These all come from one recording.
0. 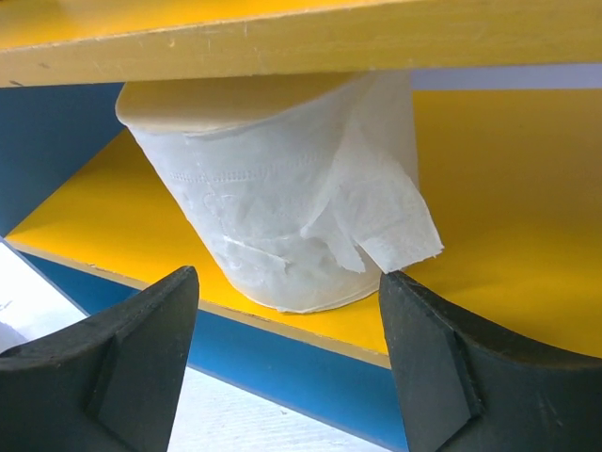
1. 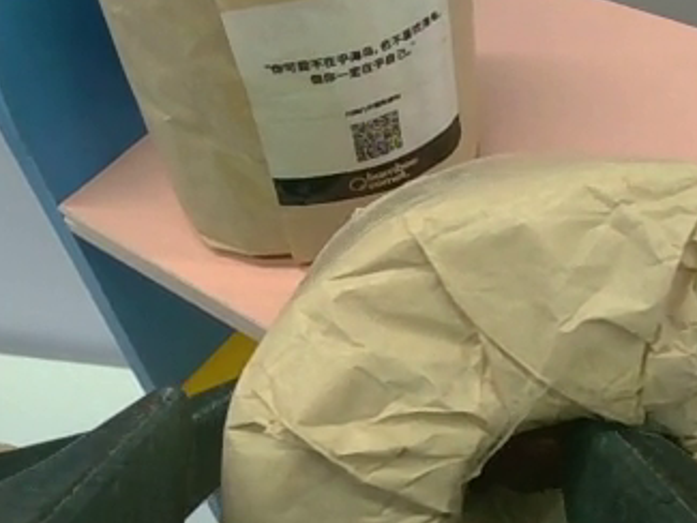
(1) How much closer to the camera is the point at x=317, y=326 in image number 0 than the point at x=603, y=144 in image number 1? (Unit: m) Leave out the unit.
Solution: 0.139
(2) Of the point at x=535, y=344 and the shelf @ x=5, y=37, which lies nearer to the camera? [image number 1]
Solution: point at x=535, y=344
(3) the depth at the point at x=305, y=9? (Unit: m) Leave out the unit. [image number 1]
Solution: 0.229
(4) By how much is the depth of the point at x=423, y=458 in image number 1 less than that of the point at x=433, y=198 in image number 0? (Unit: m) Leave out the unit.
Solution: 0.096
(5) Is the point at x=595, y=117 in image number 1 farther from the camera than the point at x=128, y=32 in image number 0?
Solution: Yes
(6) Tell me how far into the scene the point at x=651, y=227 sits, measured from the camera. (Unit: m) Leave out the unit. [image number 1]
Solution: 0.119
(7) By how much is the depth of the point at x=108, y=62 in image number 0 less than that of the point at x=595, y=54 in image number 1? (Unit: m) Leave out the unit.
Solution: 0.247
